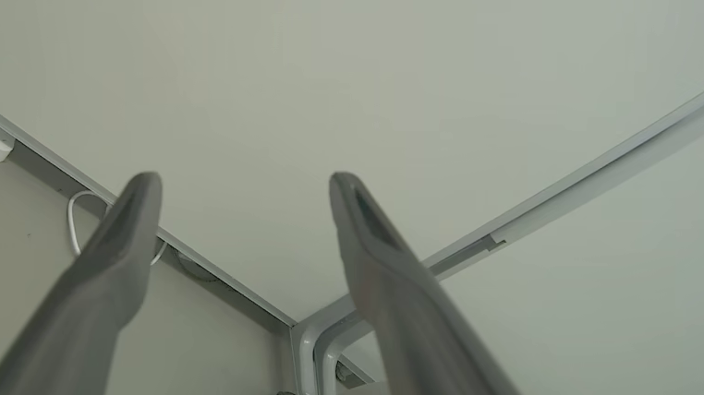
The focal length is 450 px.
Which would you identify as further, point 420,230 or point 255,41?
point 420,230

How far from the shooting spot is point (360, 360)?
109.0 centimetres

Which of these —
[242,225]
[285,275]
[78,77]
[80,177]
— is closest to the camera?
[78,77]

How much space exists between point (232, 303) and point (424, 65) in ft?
2.022

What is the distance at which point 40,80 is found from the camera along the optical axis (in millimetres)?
567

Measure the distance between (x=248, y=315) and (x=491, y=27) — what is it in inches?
28.41

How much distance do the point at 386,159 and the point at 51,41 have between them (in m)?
0.534

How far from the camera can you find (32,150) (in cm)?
69.0

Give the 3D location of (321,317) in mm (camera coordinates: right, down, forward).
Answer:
(-64, 246, 963)

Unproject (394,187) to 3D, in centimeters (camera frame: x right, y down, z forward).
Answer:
(6.9, -1.8, 79.2)

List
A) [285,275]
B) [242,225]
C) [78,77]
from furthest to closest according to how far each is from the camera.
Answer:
[285,275] > [242,225] > [78,77]

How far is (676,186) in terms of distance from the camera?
88.7 cm

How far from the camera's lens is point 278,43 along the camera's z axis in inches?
23.78

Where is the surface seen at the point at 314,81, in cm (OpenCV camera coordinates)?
(-5.3, -17.0, 64.9)

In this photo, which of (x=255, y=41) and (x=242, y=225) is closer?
(x=255, y=41)

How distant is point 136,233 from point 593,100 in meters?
0.797

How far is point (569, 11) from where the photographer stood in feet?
2.145

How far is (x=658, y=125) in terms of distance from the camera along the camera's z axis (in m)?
0.798

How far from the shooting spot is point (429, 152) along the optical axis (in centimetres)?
76.0

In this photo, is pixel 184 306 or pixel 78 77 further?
pixel 184 306

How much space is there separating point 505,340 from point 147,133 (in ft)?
2.895

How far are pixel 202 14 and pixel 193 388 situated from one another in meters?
0.596

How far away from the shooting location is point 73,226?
0.696 meters
